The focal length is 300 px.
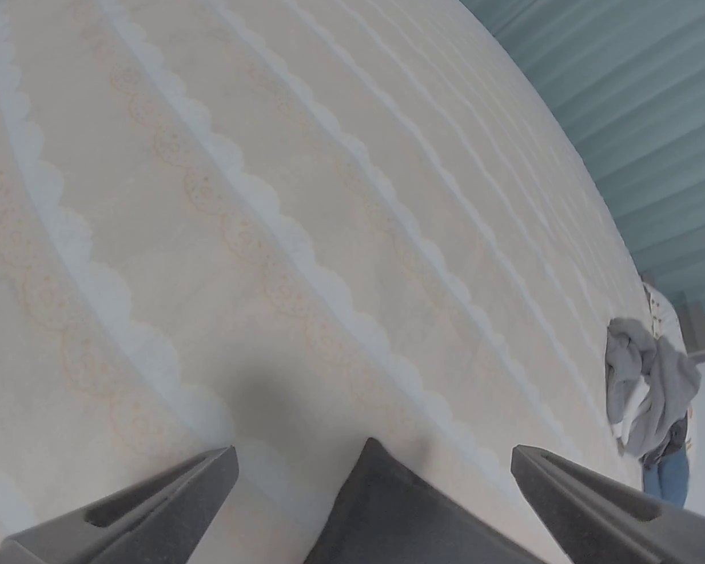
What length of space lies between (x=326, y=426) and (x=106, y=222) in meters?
0.123

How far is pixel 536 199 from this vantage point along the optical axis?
342mm

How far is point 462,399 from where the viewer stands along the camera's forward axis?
160 mm

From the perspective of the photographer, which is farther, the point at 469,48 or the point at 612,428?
the point at 469,48

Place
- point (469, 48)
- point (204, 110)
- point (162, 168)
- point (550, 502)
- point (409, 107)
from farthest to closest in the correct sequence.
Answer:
point (469, 48)
point (409, 107)
point (204, 110)
point (162, 168)
point (550, 502)

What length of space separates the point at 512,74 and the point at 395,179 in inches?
31.41

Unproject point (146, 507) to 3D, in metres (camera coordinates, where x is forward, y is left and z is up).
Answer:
(0.047, 0.047, -0.049)

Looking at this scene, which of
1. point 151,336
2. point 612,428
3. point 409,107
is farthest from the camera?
point 612,428

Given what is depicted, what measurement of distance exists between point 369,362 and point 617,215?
61.42 inches

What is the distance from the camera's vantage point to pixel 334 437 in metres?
0.116

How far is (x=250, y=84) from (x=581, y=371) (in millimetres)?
397

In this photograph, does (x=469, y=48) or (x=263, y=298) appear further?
(x=469, y=48)

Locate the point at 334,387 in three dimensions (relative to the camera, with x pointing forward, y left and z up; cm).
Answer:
(12.4, 0.8, -4.6)

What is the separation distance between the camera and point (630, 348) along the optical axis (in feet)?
1.098

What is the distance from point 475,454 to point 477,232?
16.5cm

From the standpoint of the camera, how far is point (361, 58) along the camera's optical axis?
0.761ft

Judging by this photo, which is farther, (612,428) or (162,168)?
(612,428)

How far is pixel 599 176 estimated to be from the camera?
3.408 feet

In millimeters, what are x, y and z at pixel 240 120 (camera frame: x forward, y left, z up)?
(146, 60, 87)

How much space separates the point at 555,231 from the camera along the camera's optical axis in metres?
0.344

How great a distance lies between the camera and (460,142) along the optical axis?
26.9 cm

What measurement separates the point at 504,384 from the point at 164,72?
0.287 metres

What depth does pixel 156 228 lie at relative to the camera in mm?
108
